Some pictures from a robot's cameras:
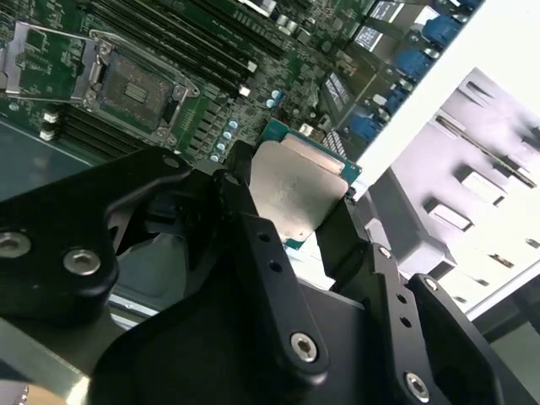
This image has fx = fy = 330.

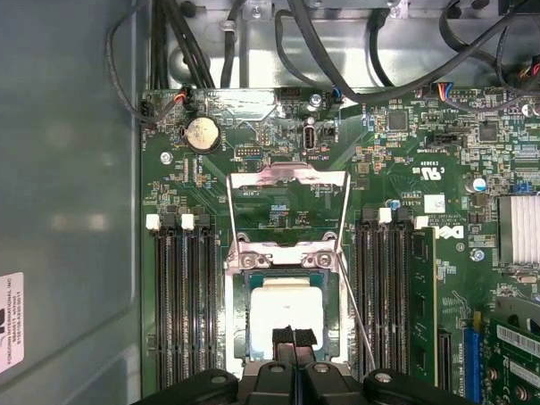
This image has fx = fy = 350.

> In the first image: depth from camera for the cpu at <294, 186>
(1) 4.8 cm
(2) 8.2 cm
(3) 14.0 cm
(3) 14.0 cm
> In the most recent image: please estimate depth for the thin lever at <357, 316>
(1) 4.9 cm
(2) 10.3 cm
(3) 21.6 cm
(3) 21.6 cm
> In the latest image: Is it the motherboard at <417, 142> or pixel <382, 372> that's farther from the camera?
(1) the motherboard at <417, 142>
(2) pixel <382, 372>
(1) the motherboard at <417, 142>
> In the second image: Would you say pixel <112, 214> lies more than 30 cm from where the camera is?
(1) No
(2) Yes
(1) No
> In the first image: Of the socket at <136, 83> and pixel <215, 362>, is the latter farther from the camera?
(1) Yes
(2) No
(2) No
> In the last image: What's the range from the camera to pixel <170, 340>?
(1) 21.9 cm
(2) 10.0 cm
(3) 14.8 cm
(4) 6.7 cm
(1) 21.9 cm
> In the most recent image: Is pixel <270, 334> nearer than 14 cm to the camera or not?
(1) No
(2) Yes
(1) No
